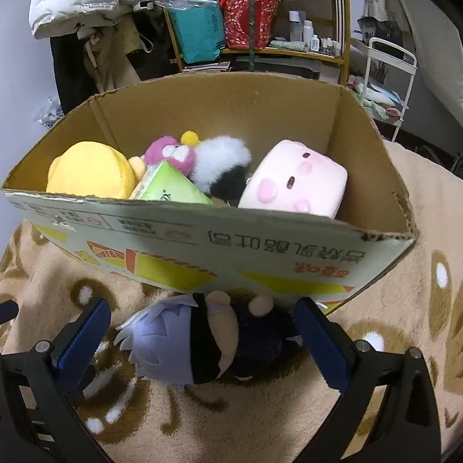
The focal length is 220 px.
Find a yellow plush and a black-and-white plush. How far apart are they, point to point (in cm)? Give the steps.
Yellow plush: at (92, 167), depth ≈ 13.4 cm
Black-and-white plush: at (222, 158), depth ≈ 17.5 cm
Offset across the image ≈ 9.5 cm
Depth offset = 17.5 - 13.4 = 4.1 cm
Total distance = √(offset across the image² + depth offset²) = √(9.5² + 4.1²) = 10.3 cm
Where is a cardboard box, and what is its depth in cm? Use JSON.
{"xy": [186, 248], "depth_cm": 8.7}
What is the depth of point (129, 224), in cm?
8.2
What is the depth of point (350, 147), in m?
0.114
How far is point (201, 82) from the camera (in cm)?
15.0
